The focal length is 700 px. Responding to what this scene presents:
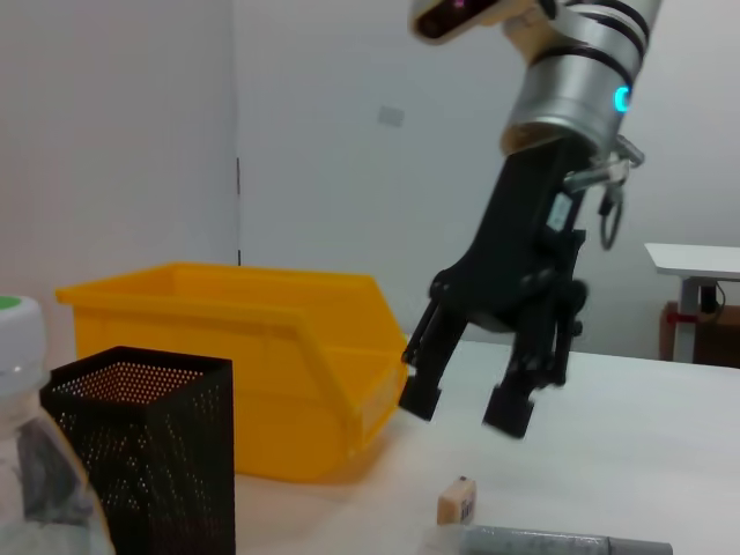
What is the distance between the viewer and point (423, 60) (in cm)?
81.5

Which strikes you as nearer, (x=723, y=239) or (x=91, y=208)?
(x=91, y=208)

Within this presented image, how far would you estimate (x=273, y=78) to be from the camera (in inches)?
33.97

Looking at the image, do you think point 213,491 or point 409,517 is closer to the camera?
point 213,491

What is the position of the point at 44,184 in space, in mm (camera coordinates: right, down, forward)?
(-260, -79, 582)

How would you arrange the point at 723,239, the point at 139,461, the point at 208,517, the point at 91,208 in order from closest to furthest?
the point at 139,461, the point at 208,517, the point at 91,208, the point at 723,239

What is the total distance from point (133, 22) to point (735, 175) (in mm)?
2261

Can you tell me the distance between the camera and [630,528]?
41.5 centimetres

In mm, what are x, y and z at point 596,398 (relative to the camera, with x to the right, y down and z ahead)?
(210, 106, 638)

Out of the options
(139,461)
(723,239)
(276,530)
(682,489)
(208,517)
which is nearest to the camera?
(139,461)

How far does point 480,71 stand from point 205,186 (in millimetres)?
342

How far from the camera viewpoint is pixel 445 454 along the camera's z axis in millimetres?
512

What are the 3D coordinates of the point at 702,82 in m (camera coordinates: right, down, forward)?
(1.127, -0.658, 2.358)

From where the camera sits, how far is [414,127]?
83.3 centimetres

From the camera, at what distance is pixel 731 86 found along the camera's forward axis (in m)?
2.341

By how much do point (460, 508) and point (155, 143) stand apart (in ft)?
1.627

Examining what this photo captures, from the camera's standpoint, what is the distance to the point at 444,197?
839mm

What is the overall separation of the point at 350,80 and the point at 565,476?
53.9 cm

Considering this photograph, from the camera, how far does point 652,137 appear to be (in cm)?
242.8

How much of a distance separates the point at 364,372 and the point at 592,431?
18.7 cm

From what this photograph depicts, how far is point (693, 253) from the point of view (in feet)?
7.158

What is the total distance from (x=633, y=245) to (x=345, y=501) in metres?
2.303

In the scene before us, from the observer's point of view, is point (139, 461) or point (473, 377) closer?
point (139, 461)
